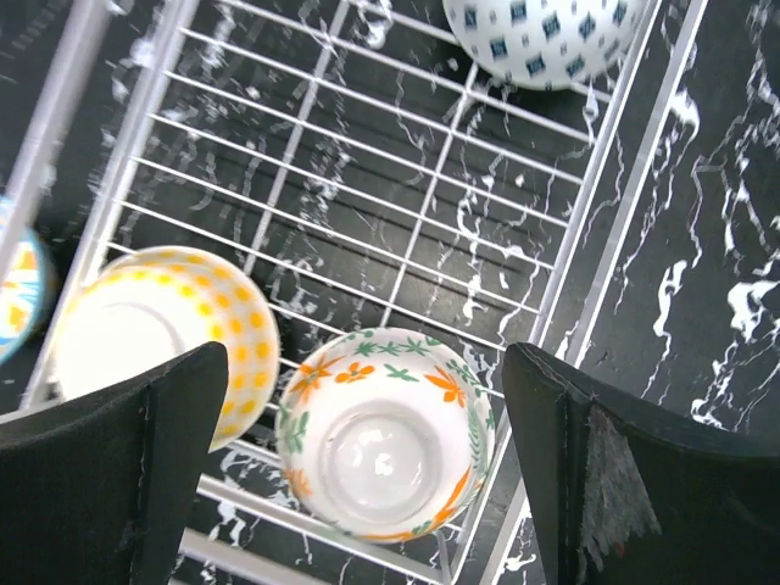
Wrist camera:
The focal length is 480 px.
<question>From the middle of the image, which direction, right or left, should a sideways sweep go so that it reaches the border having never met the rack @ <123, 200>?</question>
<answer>Right.</answer>
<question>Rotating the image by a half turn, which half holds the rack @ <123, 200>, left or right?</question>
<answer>Right.</answer>
